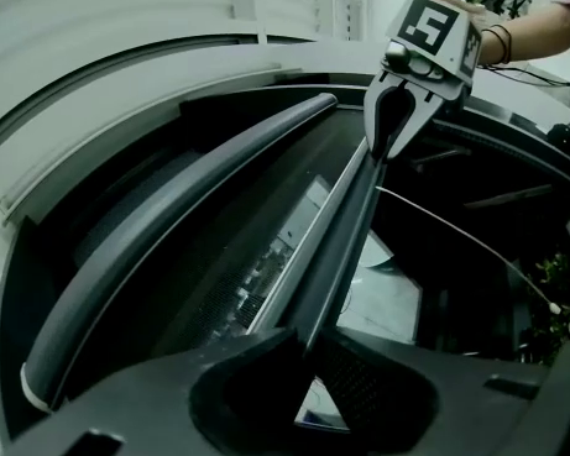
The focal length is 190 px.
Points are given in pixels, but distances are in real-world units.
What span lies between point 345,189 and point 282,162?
127 mm

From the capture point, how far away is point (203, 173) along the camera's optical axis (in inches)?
7.64

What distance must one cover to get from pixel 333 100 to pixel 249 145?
32.0 cm

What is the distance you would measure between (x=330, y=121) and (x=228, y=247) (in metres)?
0.340

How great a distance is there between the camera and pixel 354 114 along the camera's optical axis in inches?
15.17

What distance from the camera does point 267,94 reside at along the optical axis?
0.531 metres

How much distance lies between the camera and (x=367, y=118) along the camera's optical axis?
20.7cm

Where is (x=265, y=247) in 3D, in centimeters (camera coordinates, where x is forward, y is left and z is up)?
(15.9, 1.7, -1.7)

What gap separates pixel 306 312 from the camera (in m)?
0.111

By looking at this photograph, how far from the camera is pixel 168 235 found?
0.165 metres

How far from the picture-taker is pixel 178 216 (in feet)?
0.559

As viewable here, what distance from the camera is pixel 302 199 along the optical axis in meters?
0.196

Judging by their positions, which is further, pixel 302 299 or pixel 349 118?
pixel 349 118

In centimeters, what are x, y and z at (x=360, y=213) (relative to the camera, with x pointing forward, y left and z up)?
(14.6, -6.2, 1.3)

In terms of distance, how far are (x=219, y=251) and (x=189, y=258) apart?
0.098ft

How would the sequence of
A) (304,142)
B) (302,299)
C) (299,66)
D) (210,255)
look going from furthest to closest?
1. (299,66)
2. (304,142)
3. (210,255)
4. (302,299)

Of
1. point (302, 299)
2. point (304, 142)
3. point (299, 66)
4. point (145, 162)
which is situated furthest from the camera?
point (299, 66)

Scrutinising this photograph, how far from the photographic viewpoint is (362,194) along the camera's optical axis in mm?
160

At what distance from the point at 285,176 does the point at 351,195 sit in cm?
10.2

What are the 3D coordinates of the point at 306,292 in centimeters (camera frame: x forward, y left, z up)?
(11.8, -1.3, -4.2)

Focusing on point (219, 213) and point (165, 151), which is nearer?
point (219, 213)

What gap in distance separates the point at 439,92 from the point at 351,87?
14.34 inches

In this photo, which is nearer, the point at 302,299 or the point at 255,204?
the point at 302,299
